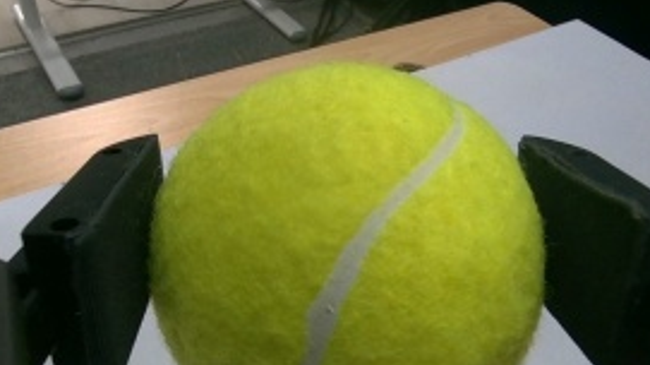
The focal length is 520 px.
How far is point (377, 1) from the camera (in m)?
1.95
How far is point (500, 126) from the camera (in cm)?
44.7
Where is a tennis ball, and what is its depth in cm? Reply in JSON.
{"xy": [348, 253], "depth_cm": 7.3}
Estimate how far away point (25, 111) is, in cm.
144.5
